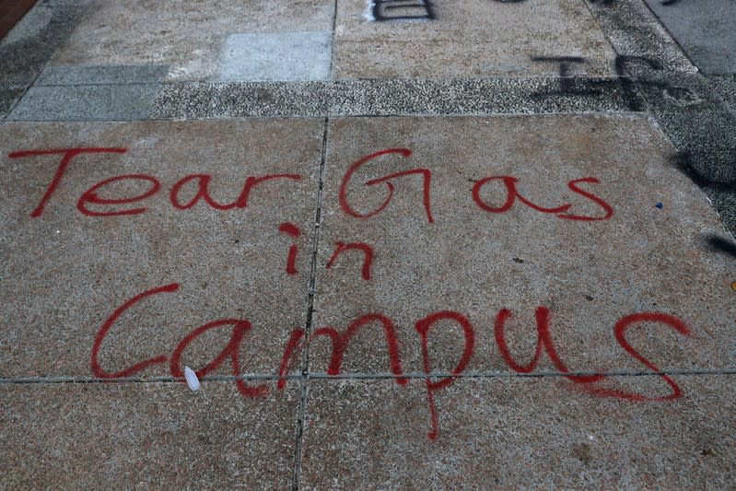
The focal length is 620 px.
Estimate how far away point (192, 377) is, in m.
2.715
